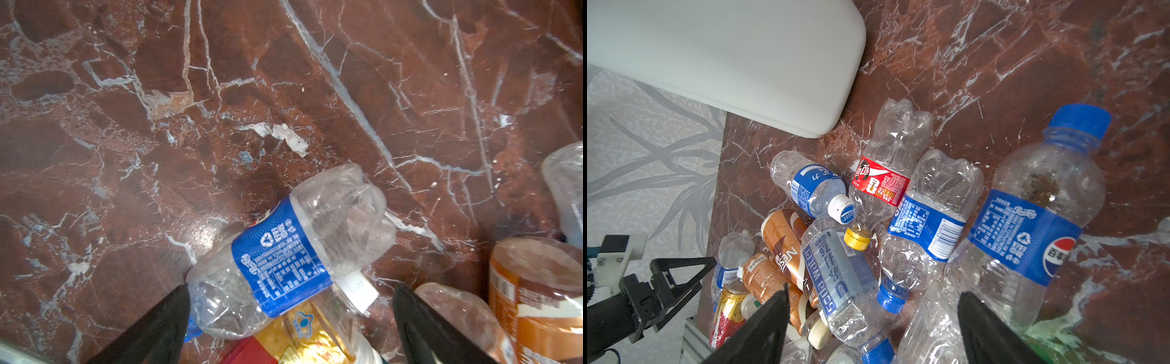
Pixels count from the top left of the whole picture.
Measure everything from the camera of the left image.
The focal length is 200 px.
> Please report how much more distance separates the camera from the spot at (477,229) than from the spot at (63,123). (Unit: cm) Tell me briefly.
Depth difference is 3.7 centimeters.
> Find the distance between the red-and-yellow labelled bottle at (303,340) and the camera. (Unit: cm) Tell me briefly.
Roughly 12.0 centimeters.
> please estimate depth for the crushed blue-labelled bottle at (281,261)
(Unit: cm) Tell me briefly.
It's roughly 11.1 centimeters from the lens.
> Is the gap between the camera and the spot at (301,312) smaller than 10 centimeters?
no
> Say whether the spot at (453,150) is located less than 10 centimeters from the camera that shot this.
no
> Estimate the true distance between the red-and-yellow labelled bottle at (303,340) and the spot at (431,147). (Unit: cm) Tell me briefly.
Looks like 16.7 centimeters.
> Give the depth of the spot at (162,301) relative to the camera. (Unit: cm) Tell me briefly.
About 8.2 centimeters from the camera.
